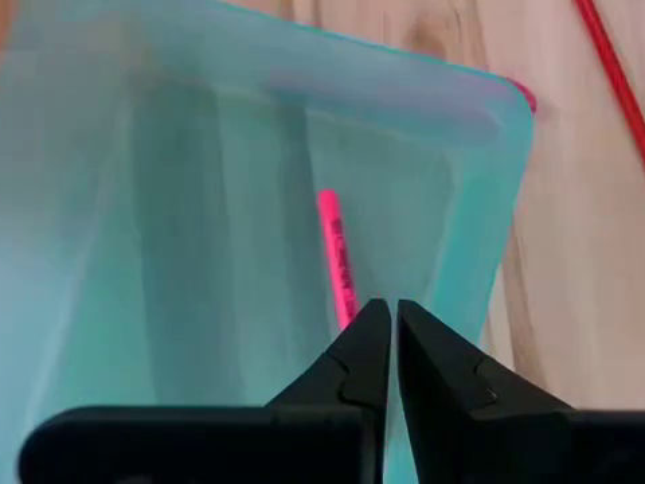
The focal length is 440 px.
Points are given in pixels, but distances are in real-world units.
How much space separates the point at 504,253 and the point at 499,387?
15.9cm

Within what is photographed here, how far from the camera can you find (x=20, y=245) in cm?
21.9

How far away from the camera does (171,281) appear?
215 millimetres

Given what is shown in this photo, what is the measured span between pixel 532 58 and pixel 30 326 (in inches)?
10.96

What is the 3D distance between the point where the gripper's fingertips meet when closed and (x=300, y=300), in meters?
0.107

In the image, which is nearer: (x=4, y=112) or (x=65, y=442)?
(x=65, y=442)

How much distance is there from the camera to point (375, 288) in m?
0.209

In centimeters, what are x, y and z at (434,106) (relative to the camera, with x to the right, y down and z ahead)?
(5.6, -6.7, 21.3)

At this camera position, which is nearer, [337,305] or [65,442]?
[65,442]

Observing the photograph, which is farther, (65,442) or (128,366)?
(128,366)

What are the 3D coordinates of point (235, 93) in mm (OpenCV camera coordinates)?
(-42, -73, 219)

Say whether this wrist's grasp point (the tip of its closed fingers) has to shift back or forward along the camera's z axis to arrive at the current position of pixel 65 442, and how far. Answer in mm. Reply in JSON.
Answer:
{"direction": "back", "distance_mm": 71}

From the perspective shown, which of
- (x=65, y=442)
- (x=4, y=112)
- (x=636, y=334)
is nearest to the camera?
(x=65, y=442)

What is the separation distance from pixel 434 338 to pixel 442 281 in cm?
13.2

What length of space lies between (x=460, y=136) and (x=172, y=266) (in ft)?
0.505

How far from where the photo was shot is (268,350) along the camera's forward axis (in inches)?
8.28

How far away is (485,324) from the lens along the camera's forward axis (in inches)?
8.09

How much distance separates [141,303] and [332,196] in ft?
0.343

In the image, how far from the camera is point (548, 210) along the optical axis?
0.679 ft

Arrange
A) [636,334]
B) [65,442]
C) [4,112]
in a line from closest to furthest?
[65,442]
[636,334]
[4,112]

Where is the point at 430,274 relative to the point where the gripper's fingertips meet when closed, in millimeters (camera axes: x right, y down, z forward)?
(33, -4, 100)

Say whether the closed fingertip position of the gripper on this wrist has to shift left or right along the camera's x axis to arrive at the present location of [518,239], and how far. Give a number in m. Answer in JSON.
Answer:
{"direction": "right", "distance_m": 0.077}

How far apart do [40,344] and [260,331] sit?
104 millimetres

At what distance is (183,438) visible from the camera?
0.036 metres

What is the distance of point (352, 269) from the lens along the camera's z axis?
0.210 metres

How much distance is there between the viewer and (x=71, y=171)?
0.724 feet

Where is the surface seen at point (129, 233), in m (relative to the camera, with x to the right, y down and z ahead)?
(-0.092, -0.004, 0.217)
